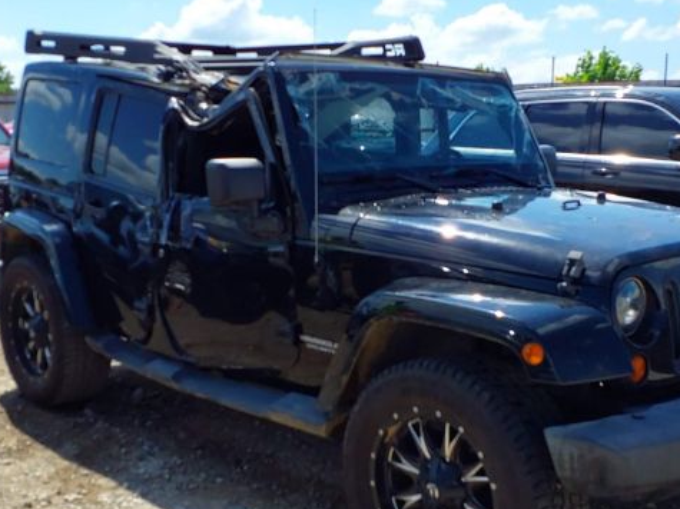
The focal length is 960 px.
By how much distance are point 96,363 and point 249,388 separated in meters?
1.54

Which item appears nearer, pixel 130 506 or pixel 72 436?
pixel 130 506

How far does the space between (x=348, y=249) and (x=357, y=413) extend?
675 millimetres

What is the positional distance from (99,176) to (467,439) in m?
2.91

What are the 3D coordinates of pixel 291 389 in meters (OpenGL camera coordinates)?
(-0.21, -0.59, -4.16)

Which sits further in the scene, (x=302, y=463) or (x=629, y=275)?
(x=302, y=463)

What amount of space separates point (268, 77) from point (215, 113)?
1.23ft

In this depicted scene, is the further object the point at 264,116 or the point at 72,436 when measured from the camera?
the point at 72,436

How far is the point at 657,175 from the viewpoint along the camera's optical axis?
23.8 feet

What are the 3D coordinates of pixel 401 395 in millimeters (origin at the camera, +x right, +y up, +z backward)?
(215, -493, -3317)

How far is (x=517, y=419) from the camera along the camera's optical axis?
302 centimetres

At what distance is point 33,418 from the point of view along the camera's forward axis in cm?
562

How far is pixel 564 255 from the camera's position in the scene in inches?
128

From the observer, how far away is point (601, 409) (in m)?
3.16

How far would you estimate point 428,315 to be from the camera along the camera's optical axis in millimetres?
3232

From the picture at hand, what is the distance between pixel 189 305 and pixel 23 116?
2247mm

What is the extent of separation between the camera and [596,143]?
25.4 feet

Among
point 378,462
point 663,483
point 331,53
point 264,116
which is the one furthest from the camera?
point 331,53

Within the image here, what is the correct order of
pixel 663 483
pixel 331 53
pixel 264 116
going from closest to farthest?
pixel 663 483 → pixel 264 116 → pixel 331 53

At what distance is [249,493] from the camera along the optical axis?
4.45 metres

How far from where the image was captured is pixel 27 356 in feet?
19.0

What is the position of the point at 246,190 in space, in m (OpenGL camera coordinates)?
(-0.37, 0.25, -3.84)

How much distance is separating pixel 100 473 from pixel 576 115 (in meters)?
4.97
